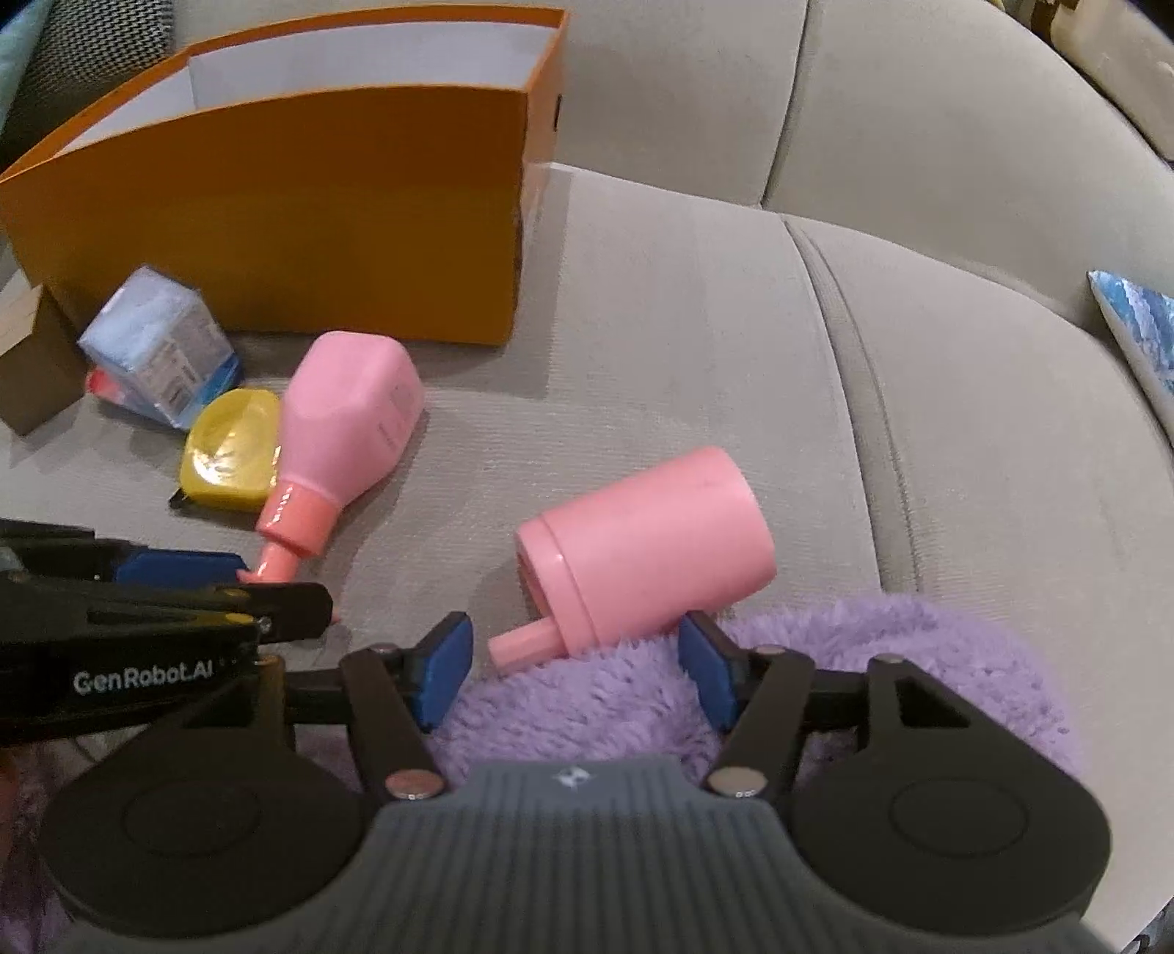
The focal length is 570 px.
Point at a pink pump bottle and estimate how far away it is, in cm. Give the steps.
Location: (613, 564)
Endpoints: (590, 493), (647, 636)
Span in the image = sqrt((647 - 590)^2 + (636 - 493)^2) = 154 px
True span ≈ 4.6 cm
Distance = focal length * true span / span in the image = 570 * 4.6 / 154 = 17.0 cm
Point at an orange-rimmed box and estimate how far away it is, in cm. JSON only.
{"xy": [336, 170], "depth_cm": 16.4}
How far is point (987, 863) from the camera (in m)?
0.038
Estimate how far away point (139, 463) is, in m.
0.205
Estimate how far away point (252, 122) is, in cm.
14.0
